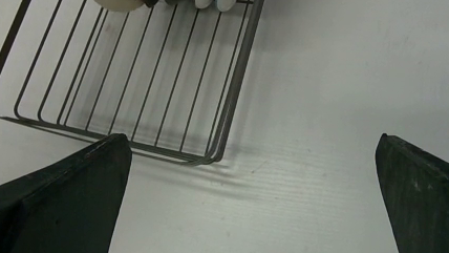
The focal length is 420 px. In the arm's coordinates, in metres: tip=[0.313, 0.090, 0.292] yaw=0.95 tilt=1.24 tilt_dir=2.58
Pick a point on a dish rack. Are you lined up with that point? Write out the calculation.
Dish rack: at (154, 76)
Spot straight below the gripper: (308, 210)
Offset right in the image ~ -0.176 m
Offset up in the image ~ 0.160 m
Image right, in the arm's axes = (cos(yaw), sin(yaw)) = (cos(0.95), sin(0.95)) = (0.582, 0.813)
Image up, in the arm's axes = (-sin(yaw), cos(yaw)) = (-0.813, 0.582)
Move = offset right * image right + offset up * image up = -0.176 * (0.582, 0.813) + 0.160 * (-0.813, 0.582) = (-0.233, -0.050) m
Goal = tip + move = (0.313, 0.090) + (-0.233, -0.050) = (0.080, 0.040) m
Distance to move = sqrt((-0.233)**2 + (-0.050)**2) = 0.238 m
Lined up (within 0.02 m)? 0.238 >= 0.02, so no
